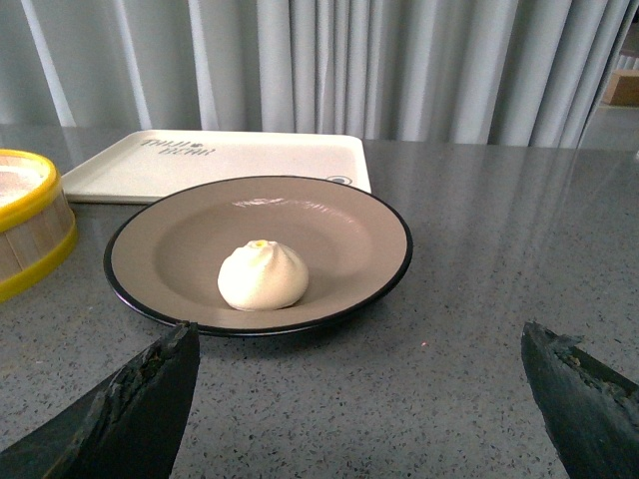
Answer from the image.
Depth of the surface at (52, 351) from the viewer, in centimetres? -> approx. 26.4 centimetres
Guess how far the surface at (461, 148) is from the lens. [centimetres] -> approx. 68.3 centimetres
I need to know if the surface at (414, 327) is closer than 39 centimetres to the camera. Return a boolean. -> true
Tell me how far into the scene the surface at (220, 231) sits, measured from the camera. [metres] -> approx. 0.362 metres
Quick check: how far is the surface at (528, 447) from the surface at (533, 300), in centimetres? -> approx. 13.9 centimetres
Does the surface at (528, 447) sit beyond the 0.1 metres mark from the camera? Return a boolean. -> true
